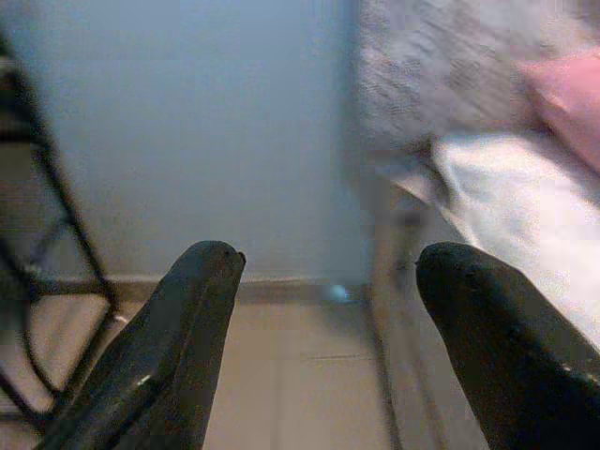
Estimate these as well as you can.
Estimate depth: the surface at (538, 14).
Approximately 0.490 meters.

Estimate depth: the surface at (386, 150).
Approximately 0.569 meters.

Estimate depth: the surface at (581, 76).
Approximately 0.430 meters.

